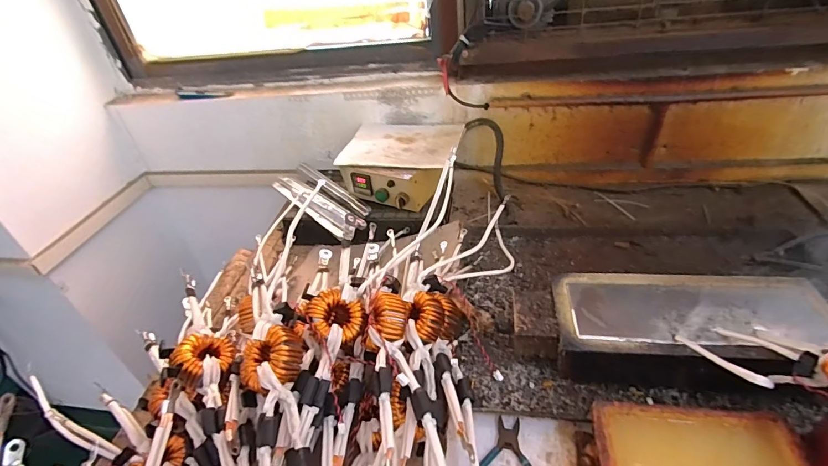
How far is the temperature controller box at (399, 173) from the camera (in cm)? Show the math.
Edges: (333, 161), (447, 161)
Physical span: about 25.6 cm
Apparent span = 447 - 333 = 114 px
Focal length: about 410 px
Distance = focal length * physical span / apparent span = 410 * 25.6 / 114 = 92.1 cm
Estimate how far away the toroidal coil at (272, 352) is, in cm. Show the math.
Edges: (267, 330), (266, 391)
Physical span: about 7.6 cm
Apparent span = sqrt((267 - 266)^2 + (391 - 330)^2) = 61 px
Distance = focal length * physical span / apparent span = 410 * 7.6 / 61 = 51.1 cm
